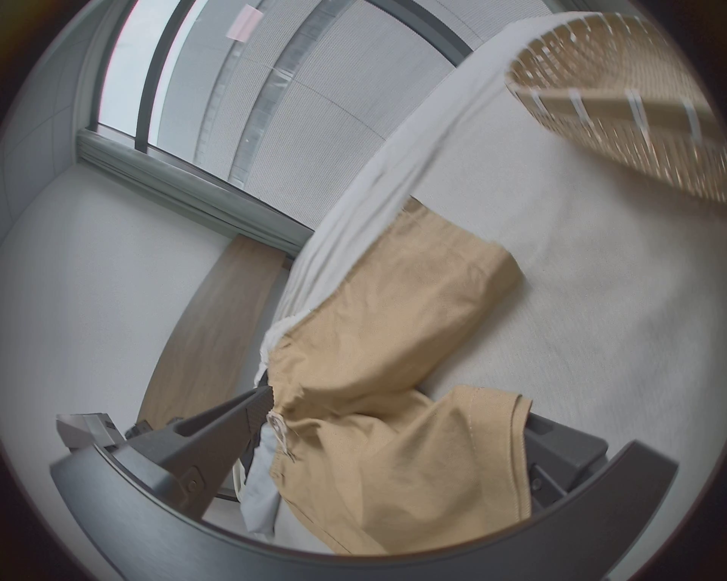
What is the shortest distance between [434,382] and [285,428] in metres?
0.289

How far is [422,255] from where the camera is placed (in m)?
0.226

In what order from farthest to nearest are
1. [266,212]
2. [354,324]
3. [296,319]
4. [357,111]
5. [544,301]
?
[266,212], [357,111], [296,319], [354,324], [544,301]

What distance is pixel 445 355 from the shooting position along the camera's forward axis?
5.62 inches

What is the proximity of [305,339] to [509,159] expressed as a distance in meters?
0.461

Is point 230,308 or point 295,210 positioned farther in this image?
point 295,210

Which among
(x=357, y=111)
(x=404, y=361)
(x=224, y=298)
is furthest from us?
(x=224, y=298)

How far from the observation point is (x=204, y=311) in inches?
34.00

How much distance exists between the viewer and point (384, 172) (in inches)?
20.67

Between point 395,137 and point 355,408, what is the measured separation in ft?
2.923

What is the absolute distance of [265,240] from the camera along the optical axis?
4.169ft

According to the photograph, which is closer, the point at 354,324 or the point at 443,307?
the point at 443,307

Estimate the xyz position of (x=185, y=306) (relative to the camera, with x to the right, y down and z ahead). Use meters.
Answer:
(-0.978, 0.084, 0.854)

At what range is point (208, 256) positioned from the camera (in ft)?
3.583

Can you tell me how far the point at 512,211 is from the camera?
0.140 metres

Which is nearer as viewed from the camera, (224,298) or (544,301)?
(544,301)

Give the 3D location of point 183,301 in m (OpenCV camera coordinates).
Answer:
(-1.003, 0.058, 0.856)

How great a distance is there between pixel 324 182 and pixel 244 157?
0.549m

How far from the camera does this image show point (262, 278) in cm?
118.0

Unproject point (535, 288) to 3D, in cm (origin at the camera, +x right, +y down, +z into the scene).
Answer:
(11.6, -0.2, 10.6)

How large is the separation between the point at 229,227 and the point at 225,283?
17.49 inches

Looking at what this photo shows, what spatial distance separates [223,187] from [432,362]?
1.485 meters

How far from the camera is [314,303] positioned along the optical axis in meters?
0.530
